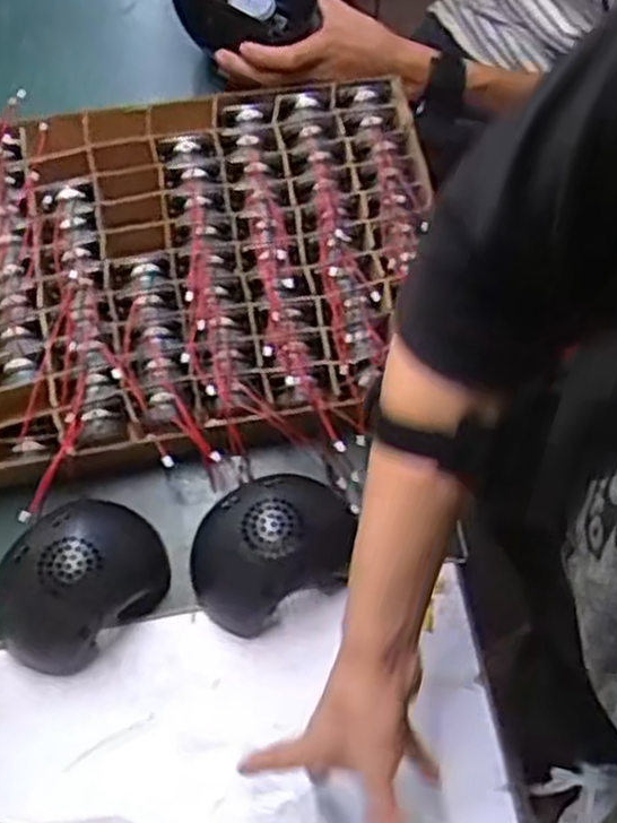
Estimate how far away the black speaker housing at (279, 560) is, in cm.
64.7
